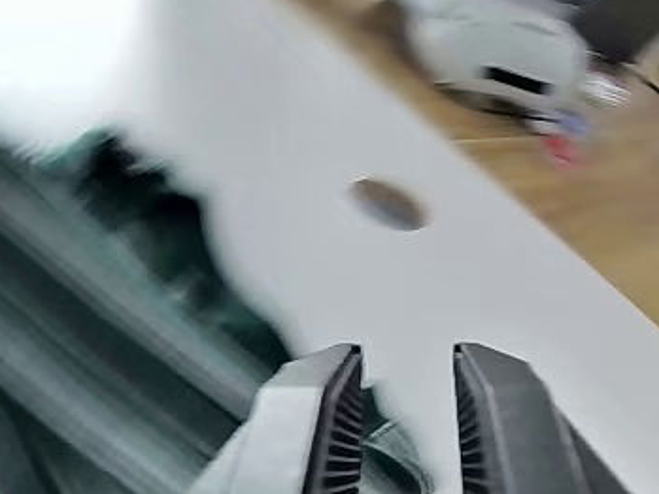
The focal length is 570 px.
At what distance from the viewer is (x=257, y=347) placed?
0.751ft

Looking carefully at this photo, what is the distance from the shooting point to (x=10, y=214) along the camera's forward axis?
0.790 feet

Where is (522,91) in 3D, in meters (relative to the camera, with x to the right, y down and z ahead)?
(0.175, -0.141, 0.523)

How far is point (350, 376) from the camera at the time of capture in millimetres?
84

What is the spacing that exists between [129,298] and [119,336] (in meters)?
0.019

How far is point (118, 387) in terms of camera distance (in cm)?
19.7

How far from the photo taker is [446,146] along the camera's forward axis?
44.5cm

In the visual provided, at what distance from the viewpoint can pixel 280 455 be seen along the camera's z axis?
67 millimetres

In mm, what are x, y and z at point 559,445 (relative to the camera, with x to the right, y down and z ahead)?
(27, 23, 62)

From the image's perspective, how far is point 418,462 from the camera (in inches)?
8.15

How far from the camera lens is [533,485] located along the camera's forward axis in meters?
0.057

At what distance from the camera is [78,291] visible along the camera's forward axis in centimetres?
22.3

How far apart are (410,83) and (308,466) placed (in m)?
0.494

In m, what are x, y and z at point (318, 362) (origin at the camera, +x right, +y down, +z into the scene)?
(-0.002, 0.018, 0.087)
